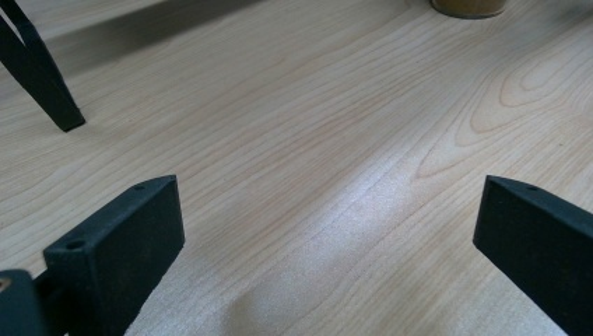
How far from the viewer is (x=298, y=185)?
0.137 m

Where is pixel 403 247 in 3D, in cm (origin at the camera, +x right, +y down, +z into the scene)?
(4.1, 3.0, 11.5)

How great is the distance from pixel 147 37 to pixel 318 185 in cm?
20.3

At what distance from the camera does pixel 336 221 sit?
124mm

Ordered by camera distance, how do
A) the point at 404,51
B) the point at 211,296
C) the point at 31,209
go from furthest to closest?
the point at 404,51 → the point at 31,209 → the point at 211,296

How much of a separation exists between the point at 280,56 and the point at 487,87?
12.8 centimetres

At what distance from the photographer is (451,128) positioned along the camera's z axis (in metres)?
0.153

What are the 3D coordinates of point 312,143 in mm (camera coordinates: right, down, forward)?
(9, -12, 153)

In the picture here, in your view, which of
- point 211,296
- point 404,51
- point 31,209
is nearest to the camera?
point 211,296

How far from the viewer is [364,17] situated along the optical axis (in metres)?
0.233

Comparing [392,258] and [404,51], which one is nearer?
[392,258]

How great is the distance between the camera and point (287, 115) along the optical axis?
0.167 metres

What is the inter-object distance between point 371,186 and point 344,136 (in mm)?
33

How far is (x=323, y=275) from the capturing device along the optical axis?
11.1 centimetres

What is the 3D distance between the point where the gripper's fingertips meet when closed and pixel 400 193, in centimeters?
3.9

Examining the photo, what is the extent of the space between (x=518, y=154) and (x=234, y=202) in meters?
0.133

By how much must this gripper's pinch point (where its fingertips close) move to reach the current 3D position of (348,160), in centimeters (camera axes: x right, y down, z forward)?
(1.5, -1.0, 3.2)

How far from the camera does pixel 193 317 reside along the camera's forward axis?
10.6 centimetres

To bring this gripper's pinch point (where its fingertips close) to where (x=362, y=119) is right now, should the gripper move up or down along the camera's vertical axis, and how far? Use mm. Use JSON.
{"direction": "up", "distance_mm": 32}

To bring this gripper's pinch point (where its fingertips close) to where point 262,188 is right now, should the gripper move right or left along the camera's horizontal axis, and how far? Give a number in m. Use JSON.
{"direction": "left", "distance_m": 0.025}

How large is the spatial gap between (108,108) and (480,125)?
21.2cm

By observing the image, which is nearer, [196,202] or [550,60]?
[196,202]

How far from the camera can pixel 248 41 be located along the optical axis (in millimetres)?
224

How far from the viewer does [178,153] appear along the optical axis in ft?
0.512

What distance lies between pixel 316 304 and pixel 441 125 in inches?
4.28

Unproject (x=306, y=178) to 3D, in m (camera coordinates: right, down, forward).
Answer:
(0.006, 0.005, 0.139)
